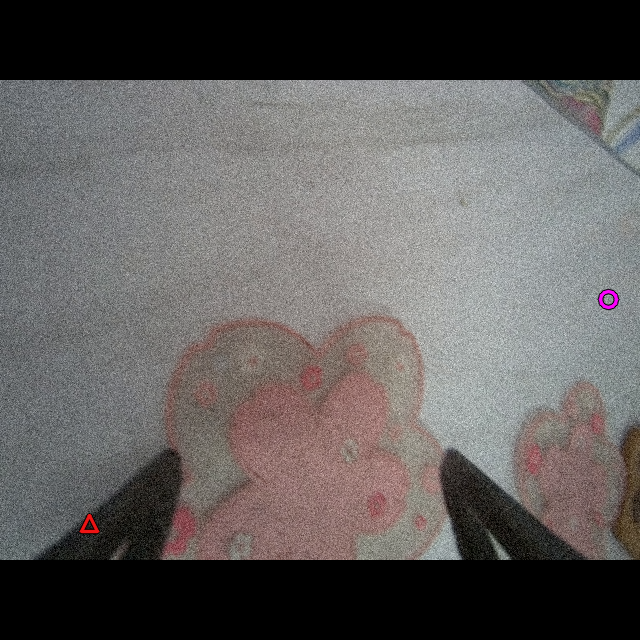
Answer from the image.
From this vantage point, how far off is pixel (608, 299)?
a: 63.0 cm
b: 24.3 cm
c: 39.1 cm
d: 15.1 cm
b
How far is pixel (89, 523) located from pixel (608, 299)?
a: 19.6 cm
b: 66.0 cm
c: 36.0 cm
c
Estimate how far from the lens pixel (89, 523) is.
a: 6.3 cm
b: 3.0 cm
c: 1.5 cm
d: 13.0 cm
a
